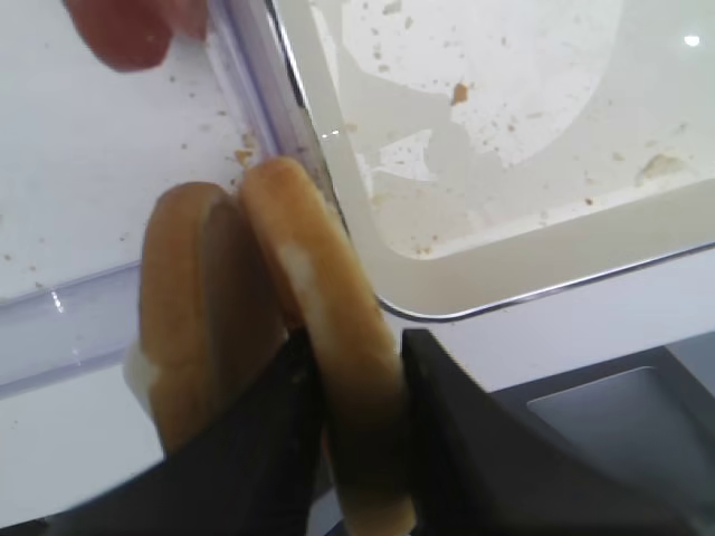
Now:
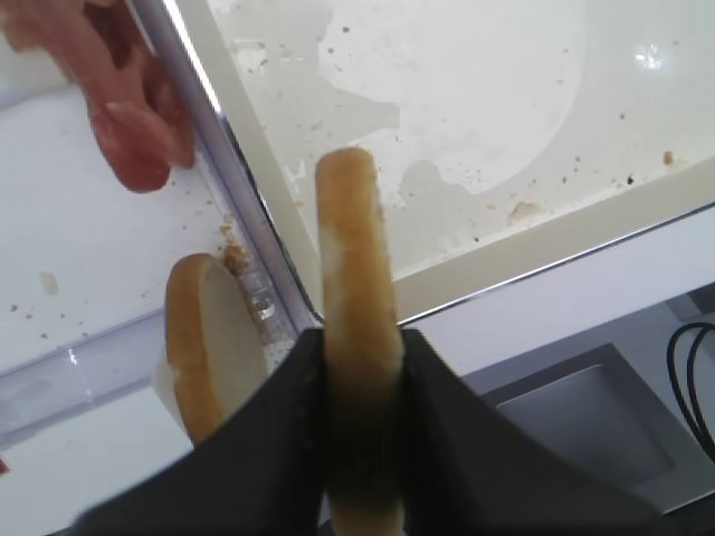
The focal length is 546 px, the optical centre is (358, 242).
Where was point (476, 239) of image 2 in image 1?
[585, 202]
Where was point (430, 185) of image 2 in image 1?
[537, 119]
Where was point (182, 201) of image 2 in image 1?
[184, 107]
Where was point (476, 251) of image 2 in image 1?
[582, 219]
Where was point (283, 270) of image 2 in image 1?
hidden
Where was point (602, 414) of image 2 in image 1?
[652, 423]
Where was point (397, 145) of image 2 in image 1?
[501, 53]
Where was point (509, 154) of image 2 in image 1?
[657, 84]
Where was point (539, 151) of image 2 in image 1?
[697, 83]
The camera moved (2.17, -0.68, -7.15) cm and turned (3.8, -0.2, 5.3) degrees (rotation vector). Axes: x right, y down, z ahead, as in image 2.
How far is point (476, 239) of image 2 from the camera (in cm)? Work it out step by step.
In image 1: (585, 202)
Lens distortion: small
Corrected for the turn = (585, 202) rotated by (-3.8, 0.2, -5.3) degrees = (583, 217)
Disparity in x = 583 − 476 = 107 px
Pixels from centre = 583 − 358 = 225 px
Depth = (focal length × move right − pixels from centre × move ahead) / disparity = (546 × 2.17 − 225 × (-7.15)) / 107 = (1184.82 − (-1608.75)) / 107 = 2793.57 / 107 = 26.1 cm
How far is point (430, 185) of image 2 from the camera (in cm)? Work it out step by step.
In image 1: (537, 119)
Lens distortion: small
Corrected for the turn = (537, 119) rotated by (-3.8, 0.2, -5.3) degrees = (526, 141)
Disparity in x = 526 − 430 = 96 px
Pixels from centre = 526 − 358 = 168 px
Depth = (focal length × move right − pixels from centre × move ahead) / disparity = (546 × 2.17 − 168 × (-7.15)) / 96 = (1184.82 − (-1201.2)) / 96 = 2386.02 / 96 = 24.9 cm
